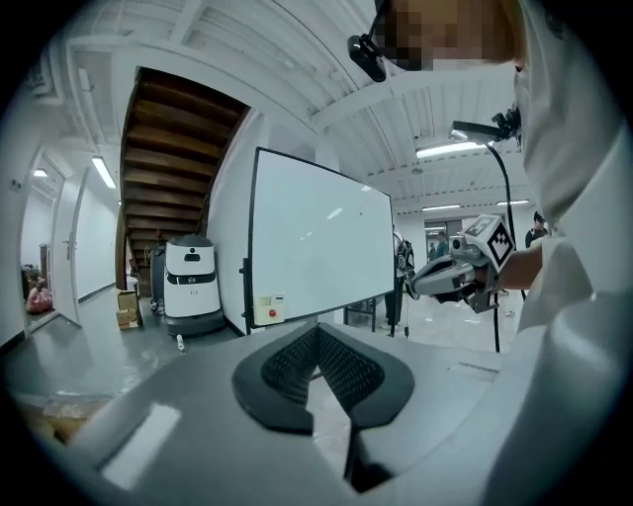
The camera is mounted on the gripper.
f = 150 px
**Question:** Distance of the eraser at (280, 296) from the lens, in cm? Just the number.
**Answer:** 60.2

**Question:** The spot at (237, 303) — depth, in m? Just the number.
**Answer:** 1.362

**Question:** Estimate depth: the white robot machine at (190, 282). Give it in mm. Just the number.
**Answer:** 1262

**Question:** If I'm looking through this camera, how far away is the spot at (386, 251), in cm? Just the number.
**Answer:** 120.5

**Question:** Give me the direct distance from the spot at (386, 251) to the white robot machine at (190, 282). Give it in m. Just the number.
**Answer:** 1.918

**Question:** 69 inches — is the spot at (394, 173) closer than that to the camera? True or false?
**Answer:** false

